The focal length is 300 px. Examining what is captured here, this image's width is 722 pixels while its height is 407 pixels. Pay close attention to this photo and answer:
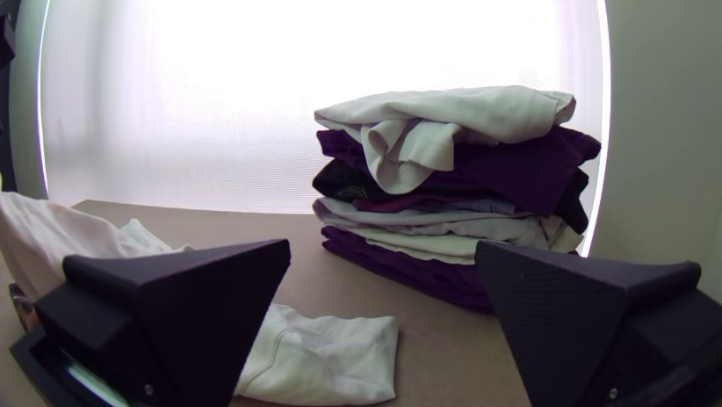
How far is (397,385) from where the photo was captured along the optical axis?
20.9cm

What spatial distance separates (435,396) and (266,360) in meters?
0.13

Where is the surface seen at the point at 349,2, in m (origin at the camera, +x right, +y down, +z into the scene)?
(-0.032, -0.417, 0.529)

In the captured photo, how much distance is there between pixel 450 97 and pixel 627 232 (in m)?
0.61

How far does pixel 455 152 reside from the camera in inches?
10.37

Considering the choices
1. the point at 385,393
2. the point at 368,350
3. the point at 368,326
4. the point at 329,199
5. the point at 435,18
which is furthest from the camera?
the point at 435,18

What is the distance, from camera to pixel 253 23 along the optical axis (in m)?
0.55

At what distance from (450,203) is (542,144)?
11.0cm

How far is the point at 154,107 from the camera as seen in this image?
62.5cm

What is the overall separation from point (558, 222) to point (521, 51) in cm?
49.5

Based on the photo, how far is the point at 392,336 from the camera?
25.1cm

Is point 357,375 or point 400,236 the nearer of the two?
point 357,375

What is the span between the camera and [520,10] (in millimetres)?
504

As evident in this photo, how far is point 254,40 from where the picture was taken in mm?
566

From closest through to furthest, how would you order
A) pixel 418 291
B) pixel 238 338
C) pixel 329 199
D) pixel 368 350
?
pixel 238 338
pixel 368 350
pixel 418 291
pixel 329 199

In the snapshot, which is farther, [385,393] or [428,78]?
[428,78]

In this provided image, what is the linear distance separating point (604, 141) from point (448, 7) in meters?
0.51

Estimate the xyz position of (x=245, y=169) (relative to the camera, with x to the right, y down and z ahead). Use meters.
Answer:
(-0.266, -0.073, 0.655)

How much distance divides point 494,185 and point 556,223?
7.5cm

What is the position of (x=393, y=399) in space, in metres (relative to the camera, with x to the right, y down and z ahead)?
(0.022, 0.152, 0.196)

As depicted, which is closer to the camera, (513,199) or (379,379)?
(379,379)

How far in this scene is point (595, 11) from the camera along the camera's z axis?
473 mm

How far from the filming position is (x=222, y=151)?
64.7 cm
